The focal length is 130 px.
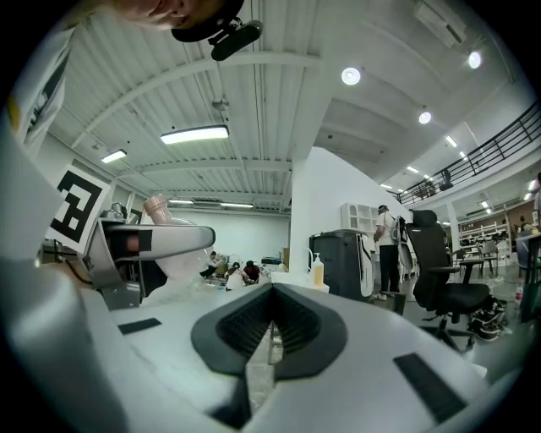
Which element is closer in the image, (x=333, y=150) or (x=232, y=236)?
(x=232, y=236)

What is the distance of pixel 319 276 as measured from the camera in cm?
101.1

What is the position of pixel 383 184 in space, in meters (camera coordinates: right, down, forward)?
(6.084, -1.947, 5.687)

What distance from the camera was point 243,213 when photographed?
5.000 m

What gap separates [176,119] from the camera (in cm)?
141.4

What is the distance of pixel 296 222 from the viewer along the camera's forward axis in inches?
76.10

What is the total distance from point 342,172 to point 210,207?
492.1 centimetres

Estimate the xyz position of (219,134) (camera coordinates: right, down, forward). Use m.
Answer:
(-0.768, -1.195, 1.522)

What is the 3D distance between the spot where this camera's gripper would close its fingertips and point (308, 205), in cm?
190.8

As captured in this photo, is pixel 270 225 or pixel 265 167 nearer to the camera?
pixel 265 167

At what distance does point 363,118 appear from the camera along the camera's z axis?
372.7 centimetres

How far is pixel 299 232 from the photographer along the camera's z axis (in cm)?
187.5

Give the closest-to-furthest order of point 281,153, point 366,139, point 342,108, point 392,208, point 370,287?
point 370,287
point 281,153
point 392,208
point 342,108
point 366,139

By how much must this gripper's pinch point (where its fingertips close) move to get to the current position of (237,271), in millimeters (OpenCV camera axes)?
(-803, 1077, 2531)

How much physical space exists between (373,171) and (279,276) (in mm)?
7809

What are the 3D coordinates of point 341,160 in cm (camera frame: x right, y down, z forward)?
(198.0, -173.5, 326.7)

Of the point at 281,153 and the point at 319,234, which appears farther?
the point at 281,153

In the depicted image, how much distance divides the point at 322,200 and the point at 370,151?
18.280 feet

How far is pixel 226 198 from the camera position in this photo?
420.4 centimetres

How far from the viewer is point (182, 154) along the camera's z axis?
228.4 cm

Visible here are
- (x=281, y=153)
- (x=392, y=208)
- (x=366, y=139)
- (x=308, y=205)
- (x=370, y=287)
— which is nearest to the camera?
(x=370, y=287)

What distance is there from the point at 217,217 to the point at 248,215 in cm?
127.3

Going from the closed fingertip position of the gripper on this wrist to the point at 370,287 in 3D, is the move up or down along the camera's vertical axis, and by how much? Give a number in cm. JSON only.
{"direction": "down", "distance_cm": 78.0}

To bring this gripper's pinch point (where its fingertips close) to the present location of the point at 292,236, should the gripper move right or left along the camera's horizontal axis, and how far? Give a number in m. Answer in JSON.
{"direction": "right", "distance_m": 0.294}

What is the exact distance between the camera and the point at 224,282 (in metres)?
3.380

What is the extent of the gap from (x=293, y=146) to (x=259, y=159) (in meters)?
0.778

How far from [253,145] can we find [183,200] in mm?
4141
